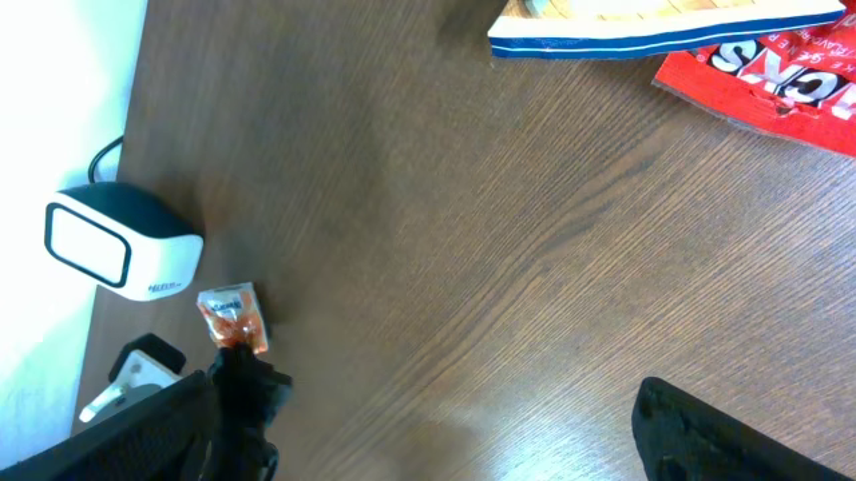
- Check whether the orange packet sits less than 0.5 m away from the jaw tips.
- Yes.
